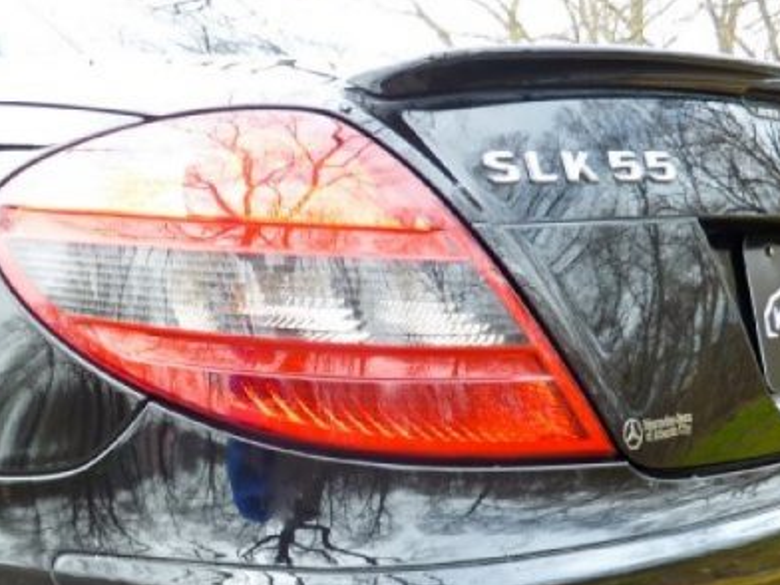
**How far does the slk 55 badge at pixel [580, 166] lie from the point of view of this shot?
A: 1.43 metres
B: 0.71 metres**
A

